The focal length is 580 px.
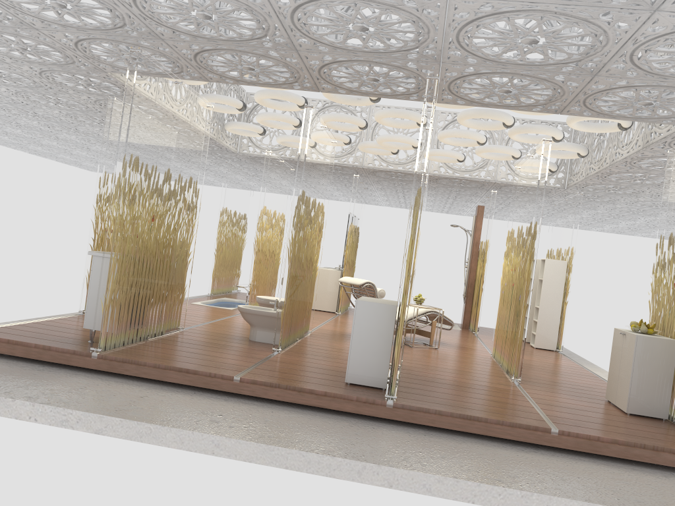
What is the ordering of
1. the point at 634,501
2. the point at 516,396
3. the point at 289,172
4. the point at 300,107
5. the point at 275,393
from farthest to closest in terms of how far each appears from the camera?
the point at 289,172 → the point at 300,107 → the point at 516,396 → the point at 275,393 → the point at 634,501

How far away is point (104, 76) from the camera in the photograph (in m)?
6.80

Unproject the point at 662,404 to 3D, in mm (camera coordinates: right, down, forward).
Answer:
(2906, 1357, 5223)

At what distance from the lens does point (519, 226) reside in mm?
6952

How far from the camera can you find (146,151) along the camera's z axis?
17.2ft

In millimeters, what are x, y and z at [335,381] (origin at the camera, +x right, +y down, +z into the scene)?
(-14, 1113, 5051)

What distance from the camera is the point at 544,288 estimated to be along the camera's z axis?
31.1ft

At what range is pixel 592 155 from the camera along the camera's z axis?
9.07 meters

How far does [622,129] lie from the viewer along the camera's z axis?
6.86m

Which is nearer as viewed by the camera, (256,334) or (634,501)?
(634,501)

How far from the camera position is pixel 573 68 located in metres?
4.63

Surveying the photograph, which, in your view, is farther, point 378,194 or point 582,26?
point 378,194

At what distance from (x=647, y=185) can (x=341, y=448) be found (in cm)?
749

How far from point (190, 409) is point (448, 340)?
5.60 metres

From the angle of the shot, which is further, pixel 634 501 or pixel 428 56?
pixel 428 56

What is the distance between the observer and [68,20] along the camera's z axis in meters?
5.09

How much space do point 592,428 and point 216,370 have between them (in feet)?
10.0

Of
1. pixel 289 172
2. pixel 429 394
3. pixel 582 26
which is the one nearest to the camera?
pixel 582 26

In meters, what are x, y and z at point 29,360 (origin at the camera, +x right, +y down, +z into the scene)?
(-2.66, 0.93, 5.06)

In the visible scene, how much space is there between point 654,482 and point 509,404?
4.28 feet

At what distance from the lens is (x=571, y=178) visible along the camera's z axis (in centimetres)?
1027

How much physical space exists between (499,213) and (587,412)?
1117 centimetres

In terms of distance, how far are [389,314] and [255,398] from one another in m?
1.31
